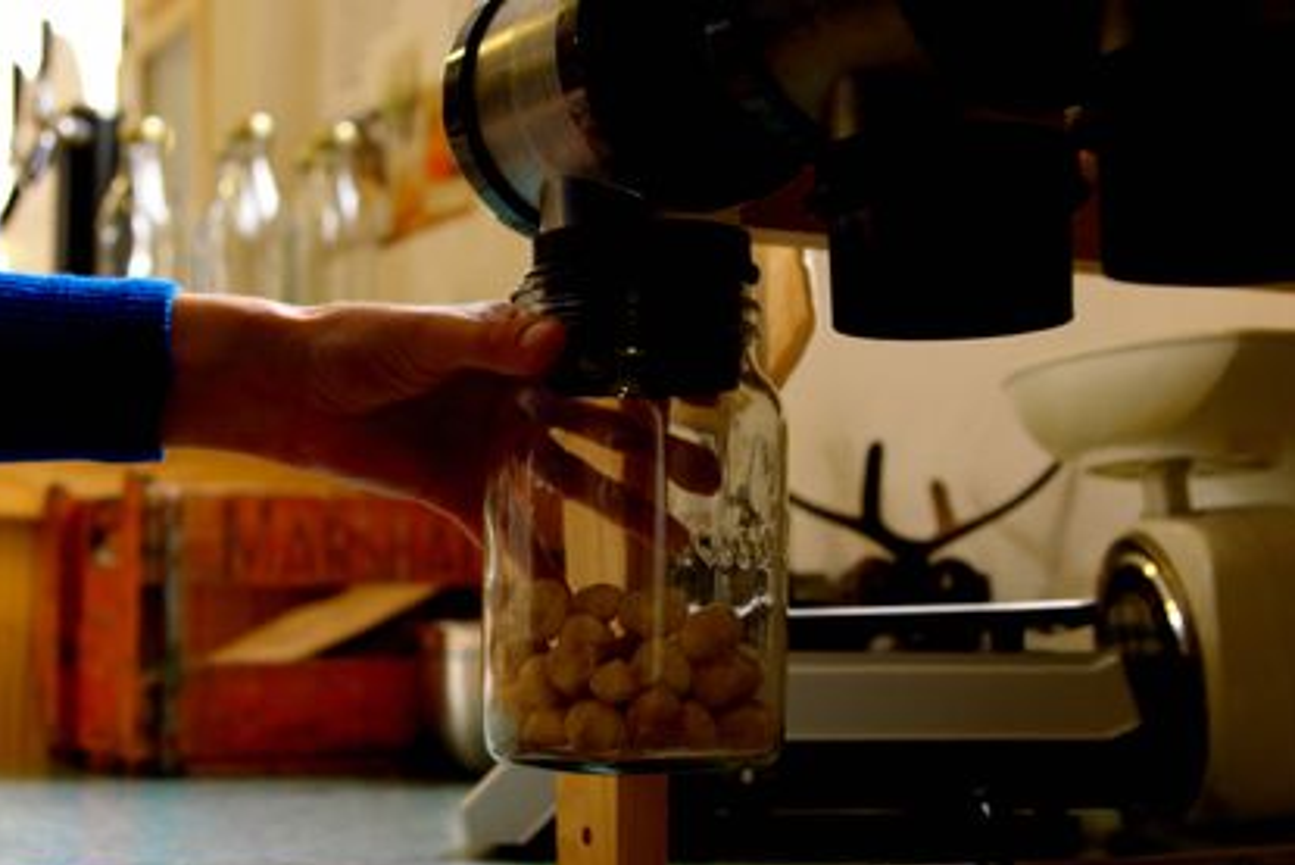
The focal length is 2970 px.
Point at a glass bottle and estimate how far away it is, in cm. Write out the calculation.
Position in the image: (641, 513)
Edges: (628, 769), (653, 220)
Size in the image = sqrt((653 - 628)^2 + (769 - 220)^2) = 550 px
Real size: about 18.1 cm
Distance from the camera = focal length * real size / size in the image = 2970 * 18.1 / 550 = 97.7 cm
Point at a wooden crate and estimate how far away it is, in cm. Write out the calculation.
Position in the image: (207, 601)
Edges: (39, 641), (475, 585)
Size in the image = sqrt((475 - 39)^2 + (641 - 585)^2) = 440 px
Real size: about 27.0 cm
Distance from the camera = focal length * real size / size in the image = 2970 * 27.0 / 440 = 182.2 cm
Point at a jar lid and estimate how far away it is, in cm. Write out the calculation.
Position in the image: (647, 304)
Edges: (519, 291), (756, 316)
Size in the image = sqrt((756 - 519)^2 + (316 - 291)^2) = 238 px
Real size: about 7.4 cm
Distance from the camera = focal length * real size / size in the image = 2970 * 7.4 / 238 = 92.3 cm
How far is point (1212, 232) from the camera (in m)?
0.781
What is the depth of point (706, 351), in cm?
93.4
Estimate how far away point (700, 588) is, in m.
1.014
